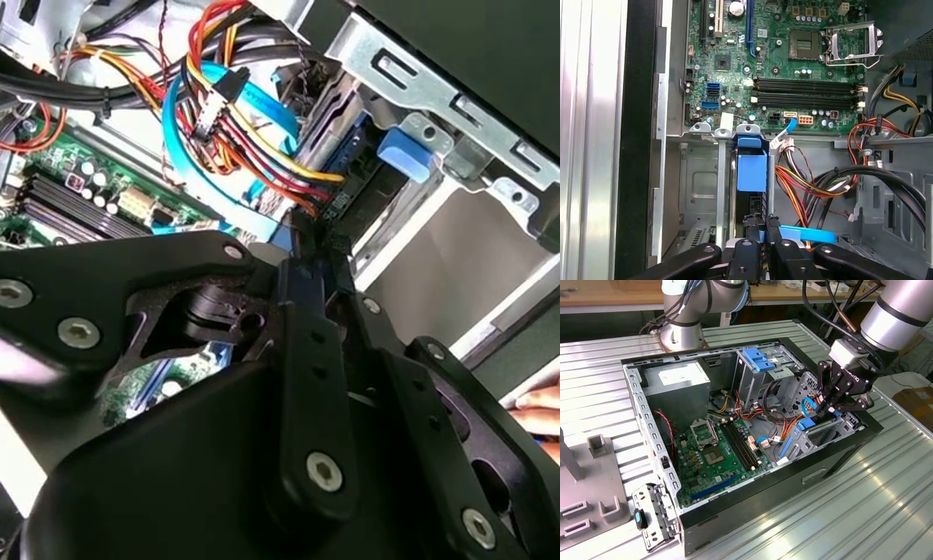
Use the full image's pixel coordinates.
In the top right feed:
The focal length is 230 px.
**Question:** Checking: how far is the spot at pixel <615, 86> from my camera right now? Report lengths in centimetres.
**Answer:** About 31.7 centimetres from the camera.

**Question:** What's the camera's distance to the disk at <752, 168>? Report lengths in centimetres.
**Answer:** About 16.6 centimetres.

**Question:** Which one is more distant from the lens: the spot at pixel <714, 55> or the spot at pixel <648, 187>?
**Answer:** The spot at pixel <714, 55> is farther.

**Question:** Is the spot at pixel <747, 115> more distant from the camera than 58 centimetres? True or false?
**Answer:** false

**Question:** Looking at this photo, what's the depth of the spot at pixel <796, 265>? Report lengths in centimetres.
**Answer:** 9.0 centimetres or so.

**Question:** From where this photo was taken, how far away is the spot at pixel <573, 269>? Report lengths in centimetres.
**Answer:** Estimated at 30.4 centimetres.

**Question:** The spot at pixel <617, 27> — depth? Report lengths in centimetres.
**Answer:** Its depth is about 31.9 centimetres.

